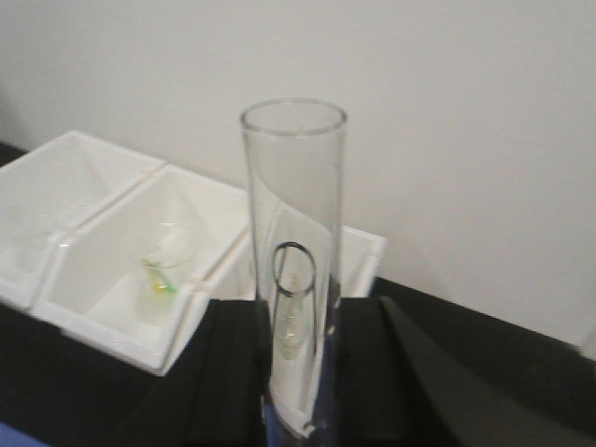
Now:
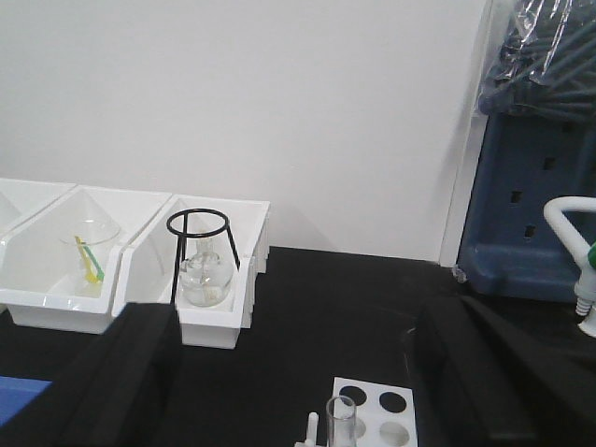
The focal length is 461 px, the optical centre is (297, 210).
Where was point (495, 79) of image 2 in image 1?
out of view
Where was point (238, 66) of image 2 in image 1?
[396, 65]
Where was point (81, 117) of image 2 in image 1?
[187, 86]
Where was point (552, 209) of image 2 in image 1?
out of view
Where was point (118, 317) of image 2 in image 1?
on the gripper
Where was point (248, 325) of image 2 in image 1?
hidden
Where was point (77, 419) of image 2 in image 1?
on the gripper
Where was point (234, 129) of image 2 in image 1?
[367, 142]
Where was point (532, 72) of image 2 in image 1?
out of view
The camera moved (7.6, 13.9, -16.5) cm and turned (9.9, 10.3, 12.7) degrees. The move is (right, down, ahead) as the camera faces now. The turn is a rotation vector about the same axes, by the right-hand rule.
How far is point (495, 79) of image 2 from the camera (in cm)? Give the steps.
In image 1: out of view, so can't triangulate
Estimated depth ≈ 59.3 cm
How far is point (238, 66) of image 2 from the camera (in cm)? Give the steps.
In image 1: (396, 65)
Lens distortion: small
Without the rotation = (396, 65) rotated by (-9.9, -10.3, -12.7) degrees = (286, 142)
Parallax in y = 142 - 66 = 76 px
Pixels from centre = 142 - 210 = -68 px
Depth = (focal length · move down - pixels from centre · move ahead) / parallax = (461 · 13.9 - (-68) · (-16.5)) / 76 = (6407.9 - 1122) / 76 = 5285.9 / 76 = 69.6 cm
